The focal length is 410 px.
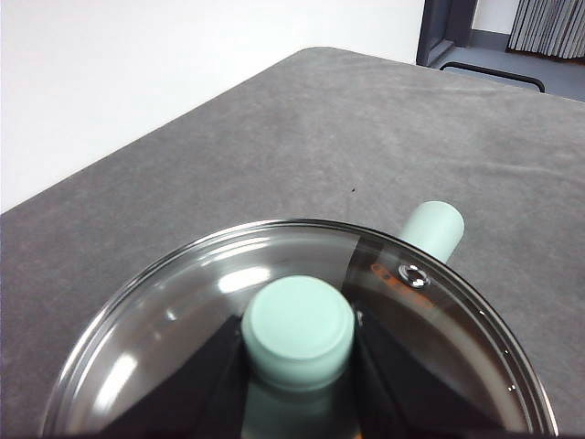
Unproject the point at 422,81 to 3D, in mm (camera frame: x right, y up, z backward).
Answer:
(198, 222, -671)

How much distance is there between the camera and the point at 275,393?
0.347 feet

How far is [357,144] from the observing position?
1.747 ft

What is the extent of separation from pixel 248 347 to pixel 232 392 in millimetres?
13

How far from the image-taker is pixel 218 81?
63.4 cm

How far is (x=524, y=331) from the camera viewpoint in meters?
0.32

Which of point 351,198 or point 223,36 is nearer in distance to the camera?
point 351,198

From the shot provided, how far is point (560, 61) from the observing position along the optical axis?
281.3cm

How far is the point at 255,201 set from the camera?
0.45 metres

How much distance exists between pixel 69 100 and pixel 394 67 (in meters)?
0.51

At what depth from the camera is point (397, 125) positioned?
56.6 cm

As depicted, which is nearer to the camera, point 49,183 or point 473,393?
point 473,393

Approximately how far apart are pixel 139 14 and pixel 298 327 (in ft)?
1.64

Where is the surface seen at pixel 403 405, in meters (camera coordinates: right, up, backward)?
(0.018, -0.032, -0.072)

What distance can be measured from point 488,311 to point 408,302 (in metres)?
0.03

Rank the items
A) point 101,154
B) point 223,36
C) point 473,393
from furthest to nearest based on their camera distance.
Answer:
point 223,36, point 101,154, point 473,393

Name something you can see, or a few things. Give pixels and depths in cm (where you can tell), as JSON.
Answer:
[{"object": "dark doorway", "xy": [448, 32]}, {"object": "lid", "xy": [303, 338], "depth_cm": 10.4}]

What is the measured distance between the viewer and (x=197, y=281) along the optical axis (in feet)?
0.59
